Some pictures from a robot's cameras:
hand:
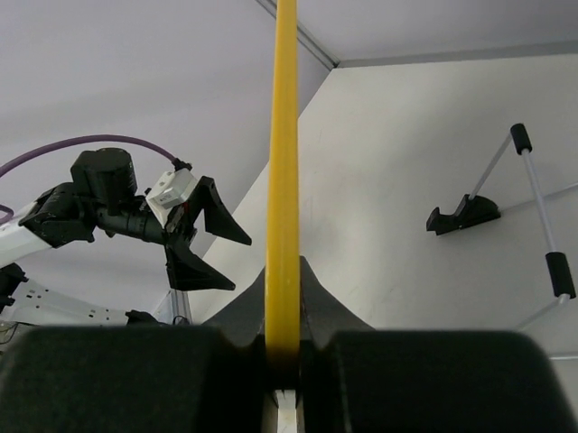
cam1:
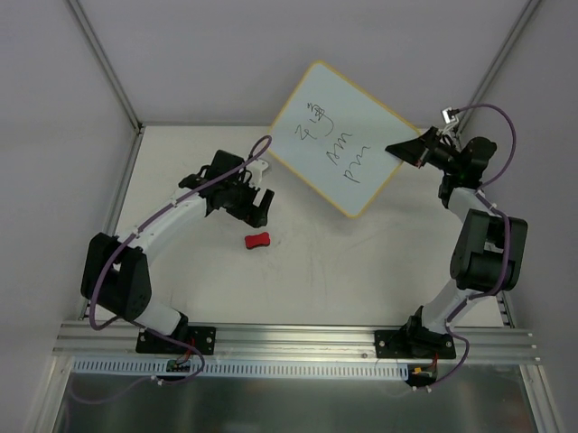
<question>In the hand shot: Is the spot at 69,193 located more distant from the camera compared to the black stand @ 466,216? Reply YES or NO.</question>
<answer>YES</answer>
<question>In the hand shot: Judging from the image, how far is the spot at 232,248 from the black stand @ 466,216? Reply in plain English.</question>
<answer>The direct distance between the spot at 232,248 and the black stand @ 466,216 works out to 57.9 centimeters.</answer>
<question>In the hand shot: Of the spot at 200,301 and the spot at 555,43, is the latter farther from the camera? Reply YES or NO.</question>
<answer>NO</answer>
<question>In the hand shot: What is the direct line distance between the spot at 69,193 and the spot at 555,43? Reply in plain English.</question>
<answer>Measured point to point, the spot at 69,193 and the spot at 555,43 are 63.6 centimeters apart.</answer>
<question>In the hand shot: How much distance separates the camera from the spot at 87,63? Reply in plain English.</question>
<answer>As far as I can tell, the spot at 87,63 is 77.3 centimeters from the camera.</answer>
